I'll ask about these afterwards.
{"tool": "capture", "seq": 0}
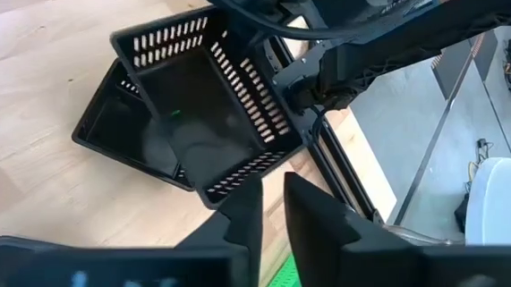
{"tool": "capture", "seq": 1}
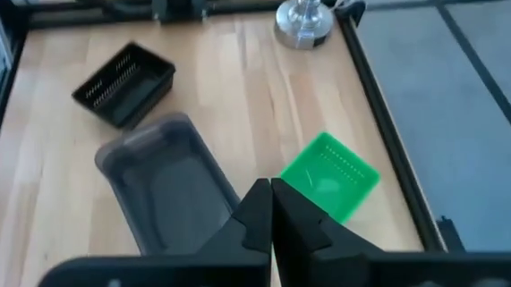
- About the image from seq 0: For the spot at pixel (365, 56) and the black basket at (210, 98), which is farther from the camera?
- the spot at pixel (365, 56)
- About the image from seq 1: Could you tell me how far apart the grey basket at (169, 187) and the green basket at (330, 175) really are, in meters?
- about 0.27 metres
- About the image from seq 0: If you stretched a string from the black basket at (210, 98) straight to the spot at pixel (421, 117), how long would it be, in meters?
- about 3.26 metres
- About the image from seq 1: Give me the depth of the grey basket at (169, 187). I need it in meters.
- about 0.48 metres
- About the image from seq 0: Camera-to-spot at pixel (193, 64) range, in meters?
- about 0.31 metres
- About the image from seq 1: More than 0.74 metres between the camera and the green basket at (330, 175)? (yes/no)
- no
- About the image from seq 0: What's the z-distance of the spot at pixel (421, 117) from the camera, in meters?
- about 3.05 metres
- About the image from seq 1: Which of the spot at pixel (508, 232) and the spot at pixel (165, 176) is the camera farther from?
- the spot at pixel (508, 232)
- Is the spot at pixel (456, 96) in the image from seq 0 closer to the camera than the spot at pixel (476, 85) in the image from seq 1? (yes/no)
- no
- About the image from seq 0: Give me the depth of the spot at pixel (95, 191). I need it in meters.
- about 0.35 metres
